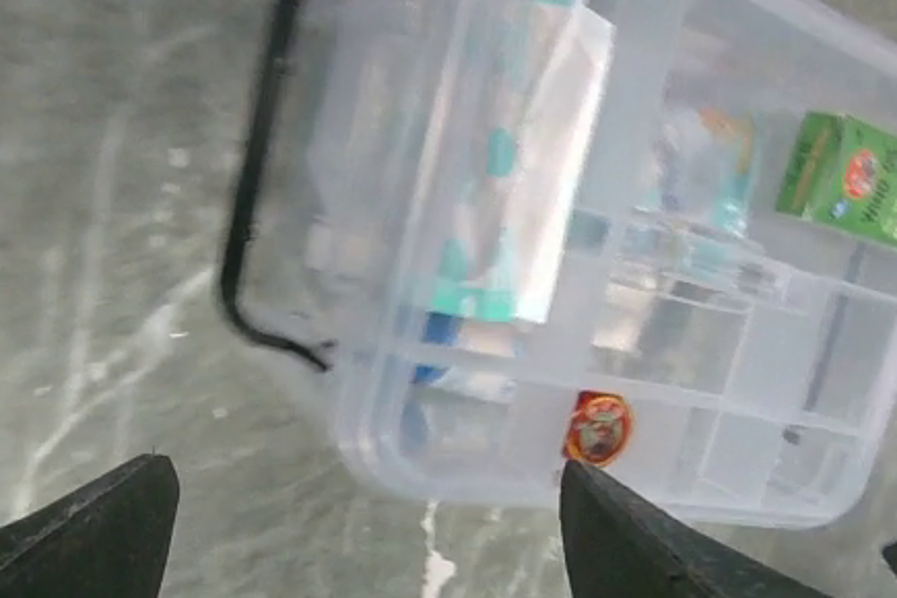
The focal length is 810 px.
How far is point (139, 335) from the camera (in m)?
0.297
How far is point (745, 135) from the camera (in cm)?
24.5
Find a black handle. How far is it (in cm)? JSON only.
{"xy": [273, 71], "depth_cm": 29.3}
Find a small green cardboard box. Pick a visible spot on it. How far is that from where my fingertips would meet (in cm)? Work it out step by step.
Where the fingertips would meet: pixel (404, 478), depth: about 14.9 cm
Small green cardboard box: pixel (860, 180), depth: about 25.7 cm
Forward = object depth - fingertip depth = 25.7 - 14.9 = 10.8 cm
Right of the fingertips: about 14.8 cm
Down from the fingertips: about -8.2 cm
Total distance = sqrt(forward^2 + right^2 + down^2) = sqrt(10.8^2 + 14.8^2 + (-8.2)^2) = 20.1 cm
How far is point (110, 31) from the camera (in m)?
0.268
